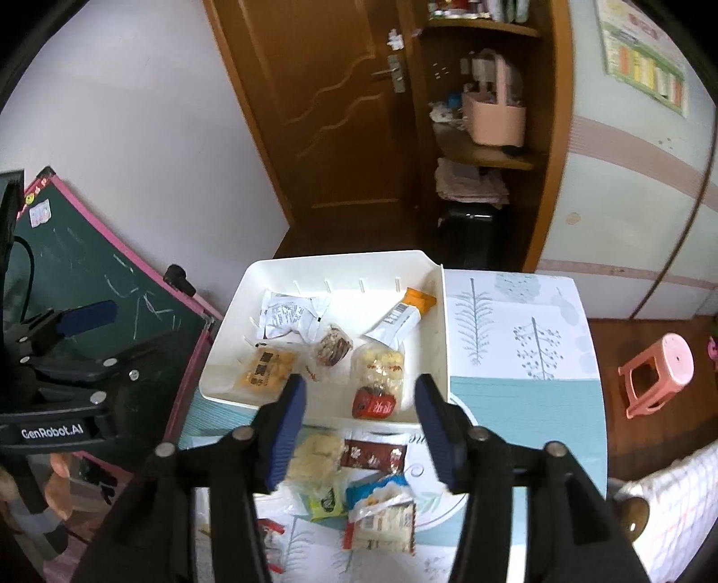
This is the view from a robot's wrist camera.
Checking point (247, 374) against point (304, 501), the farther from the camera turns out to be point (247, 374).
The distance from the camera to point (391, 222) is 158.5 cm.
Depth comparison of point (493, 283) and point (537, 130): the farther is point (537, 130).
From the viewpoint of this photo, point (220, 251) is 111.8 cm away.
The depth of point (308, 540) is 25.1 cm.
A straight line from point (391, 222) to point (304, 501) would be 153.6 cm long.
